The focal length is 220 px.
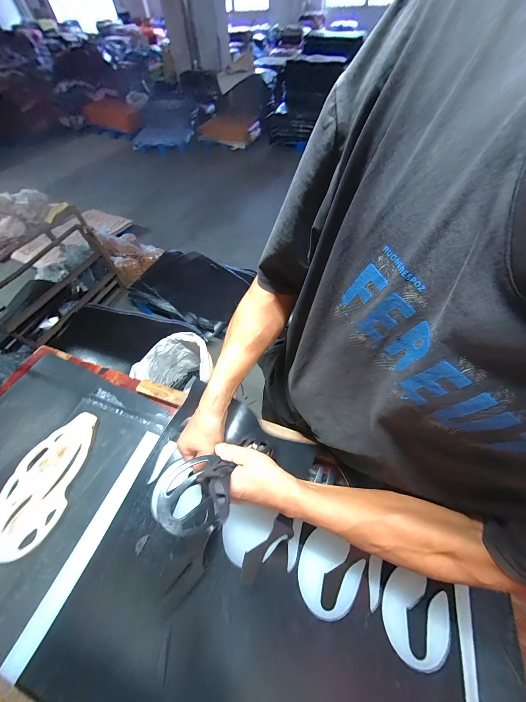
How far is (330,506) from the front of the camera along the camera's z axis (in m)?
0.288

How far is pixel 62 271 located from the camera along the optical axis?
1.689 m

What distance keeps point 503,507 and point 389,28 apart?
0.394 metres

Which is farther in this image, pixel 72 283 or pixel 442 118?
pixel 72 283

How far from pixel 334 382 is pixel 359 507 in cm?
16.1

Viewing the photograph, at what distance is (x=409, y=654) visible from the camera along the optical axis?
30.2 cm

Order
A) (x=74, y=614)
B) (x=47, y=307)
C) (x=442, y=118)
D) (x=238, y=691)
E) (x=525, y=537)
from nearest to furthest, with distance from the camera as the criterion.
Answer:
(x=442, y=118) → (x=525, y=537) → (x=238, y=691) → (x=74, y=614) → (x=47, y=307)

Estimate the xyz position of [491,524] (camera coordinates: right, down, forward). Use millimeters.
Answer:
(235, 178, 229)

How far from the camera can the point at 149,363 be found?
988mm

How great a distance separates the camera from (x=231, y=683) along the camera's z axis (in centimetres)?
29.3

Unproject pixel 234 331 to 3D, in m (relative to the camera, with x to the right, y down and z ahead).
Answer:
(-0.046, -0.031, 0.359)

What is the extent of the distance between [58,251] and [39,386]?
1.990 meters

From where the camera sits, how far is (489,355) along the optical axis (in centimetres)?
14.8

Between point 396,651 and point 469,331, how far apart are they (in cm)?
45.7

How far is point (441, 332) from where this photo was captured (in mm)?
158

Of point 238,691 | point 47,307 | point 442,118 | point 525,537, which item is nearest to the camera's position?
point 442,118

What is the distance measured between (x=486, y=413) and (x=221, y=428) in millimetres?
317

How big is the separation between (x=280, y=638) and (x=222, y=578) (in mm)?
112

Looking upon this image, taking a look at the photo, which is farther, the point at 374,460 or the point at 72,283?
the point at 72,283

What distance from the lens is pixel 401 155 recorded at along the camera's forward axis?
0.504 ft

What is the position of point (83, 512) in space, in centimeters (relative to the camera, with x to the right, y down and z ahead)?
(-33.0, 29.7, 41.0)

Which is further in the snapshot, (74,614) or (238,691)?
(74,614)

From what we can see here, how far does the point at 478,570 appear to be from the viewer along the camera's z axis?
231 millimetres
